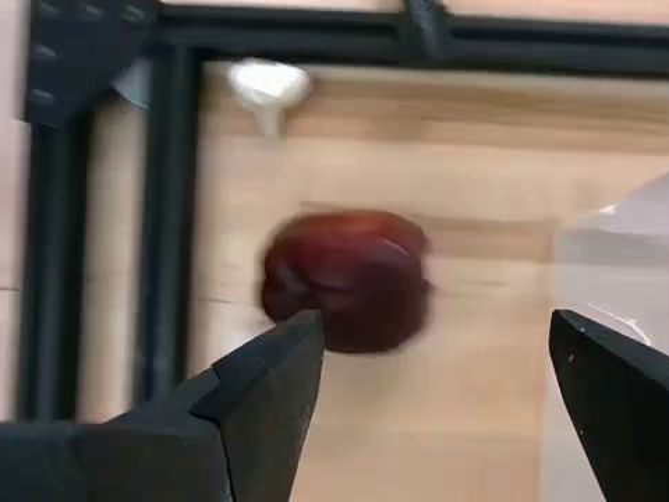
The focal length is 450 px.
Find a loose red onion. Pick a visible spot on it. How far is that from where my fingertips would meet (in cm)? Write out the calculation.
Where the fingertips would meet: pixel (443, 334), depth ≈ 11.0 cm
Loose red onion: pixel (347, 279), depth ≈ 17.2 cm
Ahead = object depth - fingertip depth = 17.2 - 11.0 = 6.2 cm
Right of the fingertips ≈ -3.1 cm
Down from the fingertips ≈ -1.0 cm
Distance = √(ahead² + right² + down²) = √(6.2² + (-3.1)² + (-1.0)²) = 7.0 cm
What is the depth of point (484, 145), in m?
0.229
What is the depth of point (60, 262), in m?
0.210
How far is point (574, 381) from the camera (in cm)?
9.4
